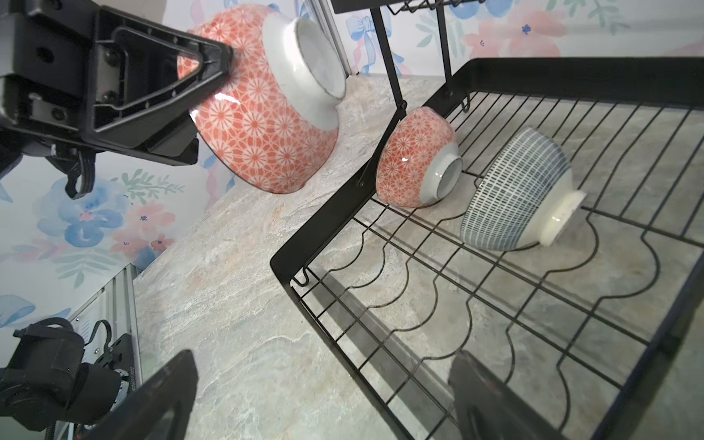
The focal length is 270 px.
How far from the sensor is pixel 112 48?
129 mm

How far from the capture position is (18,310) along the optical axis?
0.481 metres

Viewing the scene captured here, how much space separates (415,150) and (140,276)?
23.90 inches

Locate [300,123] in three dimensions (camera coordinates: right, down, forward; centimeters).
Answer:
(-3.0, -5.1, 14.8)

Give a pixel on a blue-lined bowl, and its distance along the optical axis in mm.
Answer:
(516,188), 228 mm

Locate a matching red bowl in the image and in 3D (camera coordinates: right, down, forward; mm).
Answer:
(412,159), at (62, -60, 289)

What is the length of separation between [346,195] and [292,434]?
0.253 m

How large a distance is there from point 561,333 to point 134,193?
72.5cm

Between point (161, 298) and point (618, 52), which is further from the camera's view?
point (161, 298)

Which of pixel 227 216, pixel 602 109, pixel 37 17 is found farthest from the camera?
pixel 227 216

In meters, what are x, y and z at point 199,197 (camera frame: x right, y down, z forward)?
(-0.382, -0.051, 0.633)

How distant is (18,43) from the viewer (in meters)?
0.105

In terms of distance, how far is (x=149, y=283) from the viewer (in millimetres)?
516

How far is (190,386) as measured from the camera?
0.081 meters

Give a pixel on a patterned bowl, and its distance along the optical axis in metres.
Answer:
(262, 113), 0.136 metres

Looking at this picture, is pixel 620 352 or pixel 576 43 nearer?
pixel 620 352

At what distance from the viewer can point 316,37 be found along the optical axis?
157 mm

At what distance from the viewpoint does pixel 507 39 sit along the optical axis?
17.87 inches

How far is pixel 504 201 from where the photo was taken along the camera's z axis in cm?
23.1

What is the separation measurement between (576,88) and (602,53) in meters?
0.103
